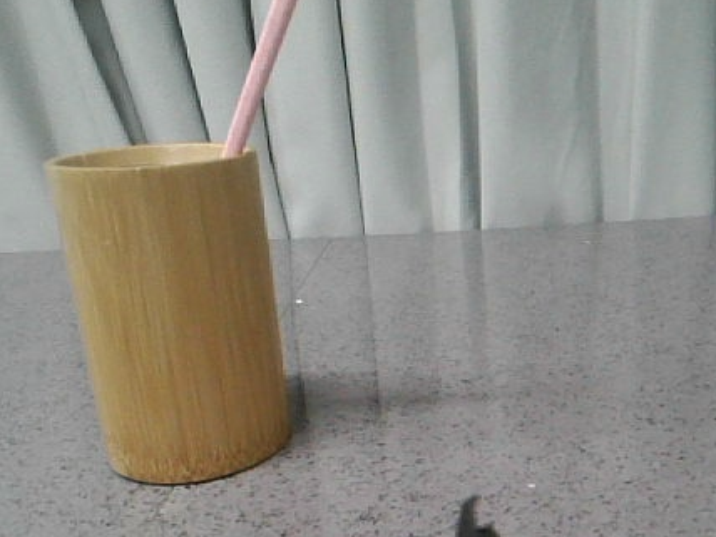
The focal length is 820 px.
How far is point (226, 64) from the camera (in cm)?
71.1
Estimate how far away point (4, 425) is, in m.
0.416
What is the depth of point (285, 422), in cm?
37.3
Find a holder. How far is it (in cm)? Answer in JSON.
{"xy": [174, 311], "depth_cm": 31.9}
